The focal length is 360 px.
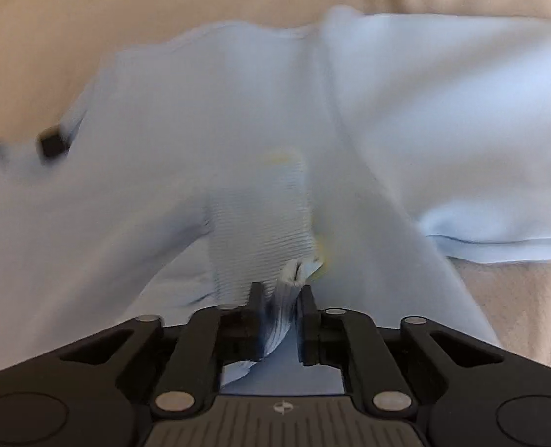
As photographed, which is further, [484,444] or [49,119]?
[49,119]

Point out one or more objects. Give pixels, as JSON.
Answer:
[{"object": "ribbed cuff", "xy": [258, 218]}]

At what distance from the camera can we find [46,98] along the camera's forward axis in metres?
0.394

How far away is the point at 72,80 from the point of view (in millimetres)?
391

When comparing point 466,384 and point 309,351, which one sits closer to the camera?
point 466,384

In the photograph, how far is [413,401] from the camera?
0.057 metres

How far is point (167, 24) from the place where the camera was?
374mm

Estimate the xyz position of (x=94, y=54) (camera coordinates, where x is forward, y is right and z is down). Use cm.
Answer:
(40.2, -23.8, -21.9)

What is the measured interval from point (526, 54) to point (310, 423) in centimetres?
26.4

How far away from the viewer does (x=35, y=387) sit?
5.5cm

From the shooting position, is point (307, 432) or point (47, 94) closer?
point (307, 432)

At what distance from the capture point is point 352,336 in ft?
0.278

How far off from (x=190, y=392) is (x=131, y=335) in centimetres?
2.8

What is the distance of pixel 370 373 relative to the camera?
67 millimetres

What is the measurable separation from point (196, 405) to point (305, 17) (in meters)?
0.307

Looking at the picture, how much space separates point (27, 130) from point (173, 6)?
0.243 m

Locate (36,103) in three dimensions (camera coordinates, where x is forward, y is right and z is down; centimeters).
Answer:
(40.1, -32.6, -16.0)

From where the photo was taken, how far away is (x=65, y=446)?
0.042m
